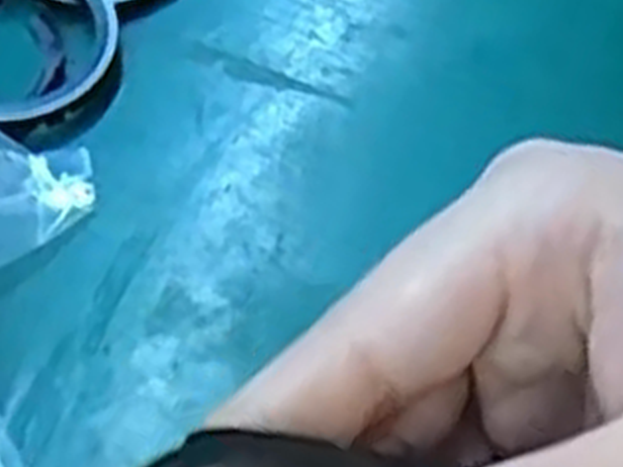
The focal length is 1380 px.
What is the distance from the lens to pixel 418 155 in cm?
31.1

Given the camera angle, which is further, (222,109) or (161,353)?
(222,109)

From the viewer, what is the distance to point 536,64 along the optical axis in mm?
325

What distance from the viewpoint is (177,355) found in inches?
11.03

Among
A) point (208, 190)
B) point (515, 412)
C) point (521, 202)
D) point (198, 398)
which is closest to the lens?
point (521, 202)

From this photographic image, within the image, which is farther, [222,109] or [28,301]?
[222,109]

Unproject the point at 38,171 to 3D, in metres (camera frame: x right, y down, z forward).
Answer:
(-0.059, -0.013, 0.302)

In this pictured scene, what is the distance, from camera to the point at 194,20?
1.092 feet

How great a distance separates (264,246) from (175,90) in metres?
0.05

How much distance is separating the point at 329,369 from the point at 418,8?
0.16 m

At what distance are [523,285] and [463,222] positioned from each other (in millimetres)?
13

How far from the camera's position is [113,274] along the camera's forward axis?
292mm

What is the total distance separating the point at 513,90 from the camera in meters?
0.32

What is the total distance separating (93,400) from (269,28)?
10.5 cm

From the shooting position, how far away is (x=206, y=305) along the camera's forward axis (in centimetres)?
28.8

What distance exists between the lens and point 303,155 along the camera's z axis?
309 millimetres

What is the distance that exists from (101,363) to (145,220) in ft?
0.12

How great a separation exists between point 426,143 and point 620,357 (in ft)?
0.39

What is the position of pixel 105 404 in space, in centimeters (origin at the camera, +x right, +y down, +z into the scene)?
(-4.0, 3.3, 27.2)

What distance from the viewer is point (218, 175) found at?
306 mm

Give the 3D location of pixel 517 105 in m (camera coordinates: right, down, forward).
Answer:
(0.048, -0.030, 0.319)

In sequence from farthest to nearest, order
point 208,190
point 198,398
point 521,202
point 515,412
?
point 208,190 > point 198,398 > point 515,412 > point 521,202

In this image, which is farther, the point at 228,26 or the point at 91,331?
the point at 228,26
